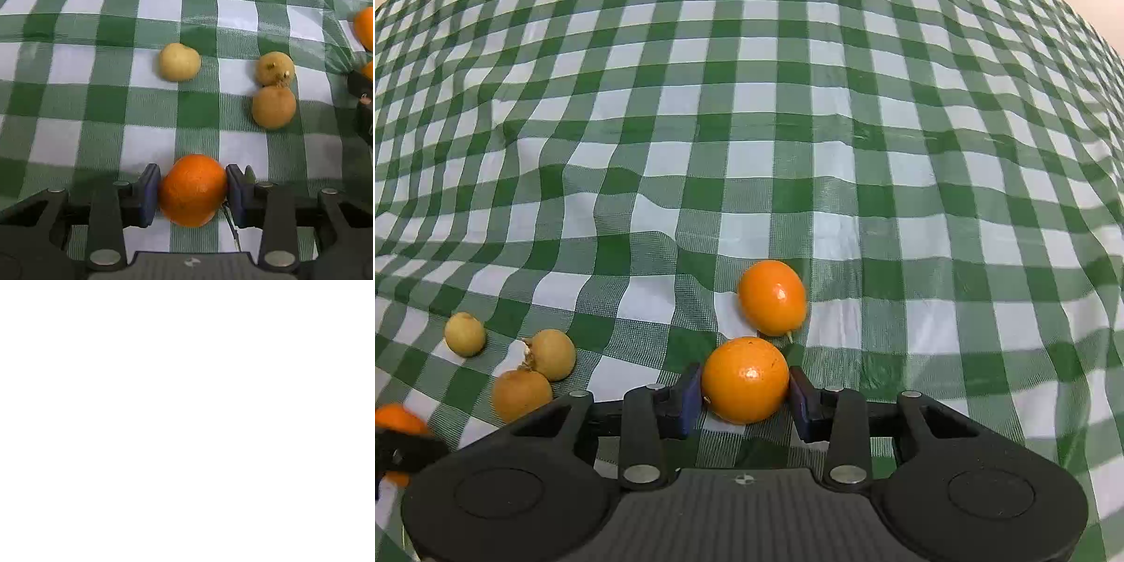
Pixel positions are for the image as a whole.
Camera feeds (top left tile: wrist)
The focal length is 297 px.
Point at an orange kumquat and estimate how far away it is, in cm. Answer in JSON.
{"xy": [192, 190], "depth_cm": 12.5}
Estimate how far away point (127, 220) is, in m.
0.095
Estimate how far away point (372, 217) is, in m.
0.074
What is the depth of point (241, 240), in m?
0.163
